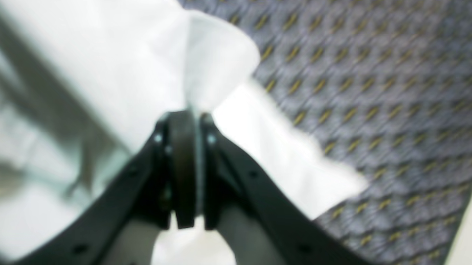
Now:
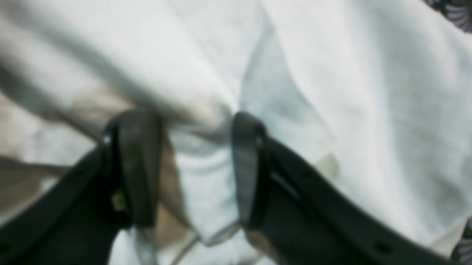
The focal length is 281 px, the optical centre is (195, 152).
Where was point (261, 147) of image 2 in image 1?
moved
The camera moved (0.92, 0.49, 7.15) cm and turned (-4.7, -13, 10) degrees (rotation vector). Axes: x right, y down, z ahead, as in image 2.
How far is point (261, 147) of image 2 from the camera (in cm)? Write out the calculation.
Match in image 1: it moved, so can't triangulate
Estimated depth ~ 8.6 cm
